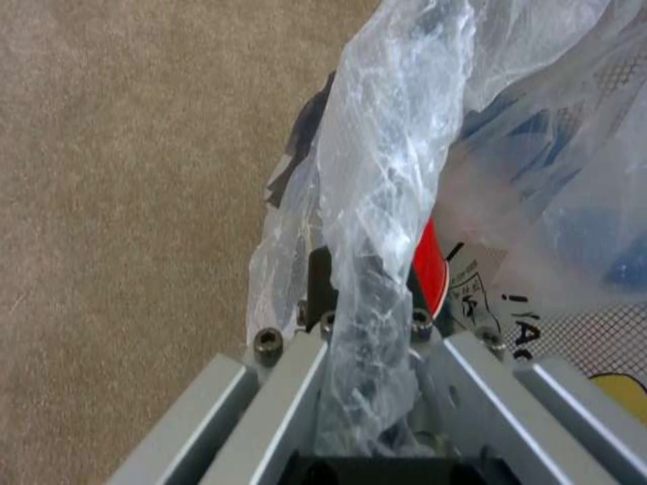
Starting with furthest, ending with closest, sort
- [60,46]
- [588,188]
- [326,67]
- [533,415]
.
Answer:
[326,67]
[60,46]
[588,188]
[533,415]

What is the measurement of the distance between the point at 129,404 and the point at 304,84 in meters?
0.404

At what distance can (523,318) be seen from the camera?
24.8 centimetres

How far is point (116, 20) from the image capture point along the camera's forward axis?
0.443m

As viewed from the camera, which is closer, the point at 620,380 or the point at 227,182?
the point at 620,380

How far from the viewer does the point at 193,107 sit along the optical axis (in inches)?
17.67

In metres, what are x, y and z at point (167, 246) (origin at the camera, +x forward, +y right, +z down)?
(0.396, -0.186, 0.001)

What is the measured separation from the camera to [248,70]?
0.491 meters

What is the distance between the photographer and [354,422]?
90mm

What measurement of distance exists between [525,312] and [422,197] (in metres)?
0.194

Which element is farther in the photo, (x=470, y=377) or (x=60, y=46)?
(x=60, y=46)

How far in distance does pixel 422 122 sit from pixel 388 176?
19mm

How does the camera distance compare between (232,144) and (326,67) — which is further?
(326,67)

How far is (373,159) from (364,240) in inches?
0.77

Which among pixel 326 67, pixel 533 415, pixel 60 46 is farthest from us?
pixel 326 67

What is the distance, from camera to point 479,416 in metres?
0.076

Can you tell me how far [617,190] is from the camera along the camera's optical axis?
7.34 inches

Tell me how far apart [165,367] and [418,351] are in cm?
34.6

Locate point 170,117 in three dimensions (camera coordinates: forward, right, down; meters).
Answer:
(0.435, -0.202, -0.127)

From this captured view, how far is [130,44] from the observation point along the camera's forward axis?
1.446 feet

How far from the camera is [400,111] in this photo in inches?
4.17

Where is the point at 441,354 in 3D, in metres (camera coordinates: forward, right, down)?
(0.091, 0.033, 0.023)

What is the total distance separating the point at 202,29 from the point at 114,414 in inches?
15.73
